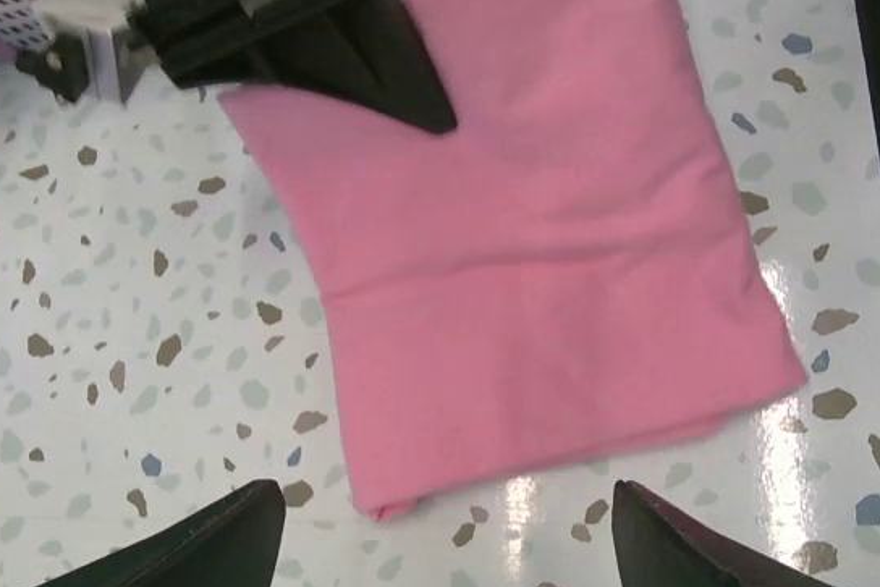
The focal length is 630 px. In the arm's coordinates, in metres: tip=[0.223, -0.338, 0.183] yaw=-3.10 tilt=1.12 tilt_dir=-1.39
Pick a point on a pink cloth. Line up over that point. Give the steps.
Pink cloth: pixel (545, 296)
Spot straight below the gripper: (554, 525)
Offset right in the image ≈ 0.003 m
Offset up in the image ≈ 0.110 m
Image right, in the arm's axes = (cos(yaw), sin(yaw)) = (cos(-3.10), sin(-3.10)) = (-0.999, -0.042)
Image up, in the arm's axes = (-sin(yaw), cos(yaw)) = (0.042, -0.999)
Move = offset right × image right + offset up × image up = 0.003 × (-0.999, -0.042) + 0.110 × (0.042, -0.999) = (0.002, -0.110) m
New position = tip + move = (0.223, -0.338) + (0.002, -0.110) = (0.225, -0.448) m
Length of the move = √(0.002² + (-0.110)²) = 0.110 m
Already lined up (within 0.02 m)? 0.110 ≥ 0.02, so no
